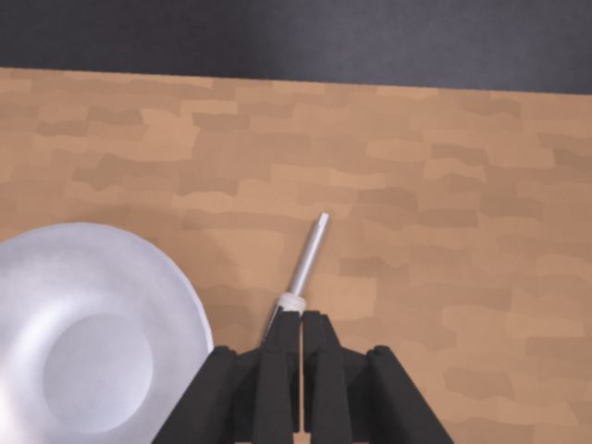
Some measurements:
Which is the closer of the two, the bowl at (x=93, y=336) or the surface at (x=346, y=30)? bowl at (x=93, y=336)
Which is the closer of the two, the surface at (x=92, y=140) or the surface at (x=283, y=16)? surface at (x=92, y=140)
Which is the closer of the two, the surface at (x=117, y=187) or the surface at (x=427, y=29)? surface at (x=117, y=187)
